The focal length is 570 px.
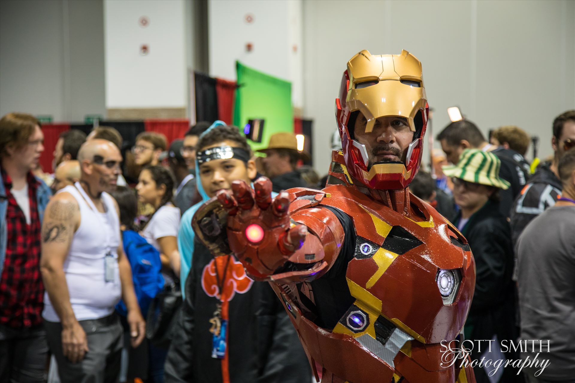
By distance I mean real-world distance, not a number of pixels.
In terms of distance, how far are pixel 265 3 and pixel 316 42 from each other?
1.01 m

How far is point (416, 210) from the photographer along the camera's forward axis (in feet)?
5.80

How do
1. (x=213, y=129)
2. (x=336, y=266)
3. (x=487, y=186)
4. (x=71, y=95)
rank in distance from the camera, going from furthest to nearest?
(x=71, y=95) > (x=487, y=186) > (x=213, y=129) > (x=336, y=266)

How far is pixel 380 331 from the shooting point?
1543 mm

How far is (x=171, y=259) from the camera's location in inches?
161

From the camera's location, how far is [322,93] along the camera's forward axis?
433 inches

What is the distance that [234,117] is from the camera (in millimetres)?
9086

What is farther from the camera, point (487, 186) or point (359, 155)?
point (487, 186)

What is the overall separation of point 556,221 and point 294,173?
1972 millimetres

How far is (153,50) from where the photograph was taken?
1123 cm

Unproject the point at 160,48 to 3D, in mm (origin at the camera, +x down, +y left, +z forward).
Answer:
(-2837, 2500, 11258)

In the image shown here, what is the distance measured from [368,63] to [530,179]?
234 centimetres

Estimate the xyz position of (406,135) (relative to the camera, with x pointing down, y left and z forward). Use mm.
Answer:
(-161, -343, 1643)

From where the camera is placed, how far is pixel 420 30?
6617 mm

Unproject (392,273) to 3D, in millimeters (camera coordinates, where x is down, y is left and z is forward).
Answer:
(219, -281, 1525)

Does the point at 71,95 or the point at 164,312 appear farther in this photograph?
the point at 71,95

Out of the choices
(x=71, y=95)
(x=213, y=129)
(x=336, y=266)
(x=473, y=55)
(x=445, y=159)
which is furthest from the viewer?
(x=71, y=95)

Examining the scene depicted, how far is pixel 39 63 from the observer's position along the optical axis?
1319cm

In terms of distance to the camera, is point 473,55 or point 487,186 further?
point 473,55

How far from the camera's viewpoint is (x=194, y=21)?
39.5 ft

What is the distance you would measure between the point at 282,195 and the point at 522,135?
4.81 meters

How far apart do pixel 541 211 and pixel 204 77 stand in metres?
6.60

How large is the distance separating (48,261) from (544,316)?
8.51 ft
